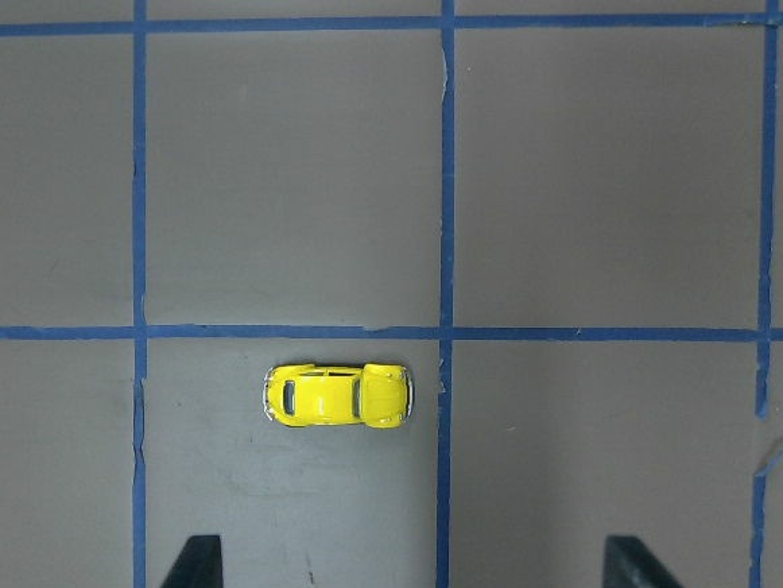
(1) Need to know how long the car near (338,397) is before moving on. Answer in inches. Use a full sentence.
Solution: In real life, the car near (338,397) is about 4.5 inches long.
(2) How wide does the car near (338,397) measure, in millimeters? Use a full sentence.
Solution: The car near (338,397) measures 45 millimeters across.
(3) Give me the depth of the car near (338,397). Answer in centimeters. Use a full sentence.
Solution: The car near (338,397) lies at roughly 45.6 centimeters from the camera.
